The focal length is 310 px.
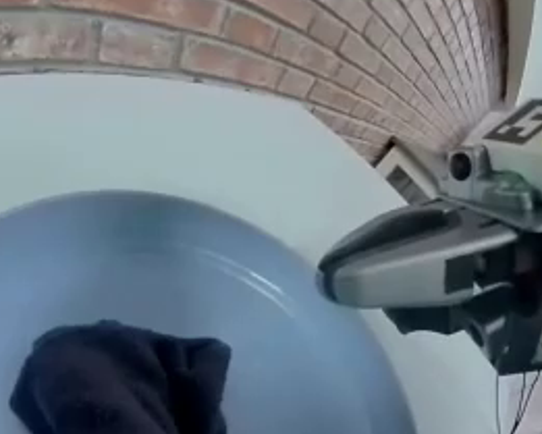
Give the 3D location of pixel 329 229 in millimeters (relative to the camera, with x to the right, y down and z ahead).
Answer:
(64, 13, 375)

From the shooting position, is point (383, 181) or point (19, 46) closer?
point (19, 46)

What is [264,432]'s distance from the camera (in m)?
0.132

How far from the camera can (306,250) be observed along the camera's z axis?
1.026 feet

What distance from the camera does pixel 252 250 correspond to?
0.195 meters

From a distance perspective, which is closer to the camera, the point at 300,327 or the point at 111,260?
the point at 111,260

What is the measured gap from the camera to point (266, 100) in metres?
0.613

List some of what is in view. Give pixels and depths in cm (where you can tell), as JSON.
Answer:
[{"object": "cloth", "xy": [123, 405]}, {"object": "plate", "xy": [320, 364], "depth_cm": 18.4}]

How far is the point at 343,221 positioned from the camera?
0.415 metres

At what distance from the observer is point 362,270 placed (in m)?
0.186

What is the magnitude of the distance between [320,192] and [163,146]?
0.694 ft

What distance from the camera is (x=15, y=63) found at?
0.265 metres

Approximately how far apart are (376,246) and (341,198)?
0.264m

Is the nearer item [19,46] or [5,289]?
[5,289]

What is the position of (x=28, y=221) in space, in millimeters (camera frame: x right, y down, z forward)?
(-104, -5, 114)

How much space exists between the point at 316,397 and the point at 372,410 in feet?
0.137

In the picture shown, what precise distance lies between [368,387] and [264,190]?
0.716 ft

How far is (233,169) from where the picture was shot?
0.343 m
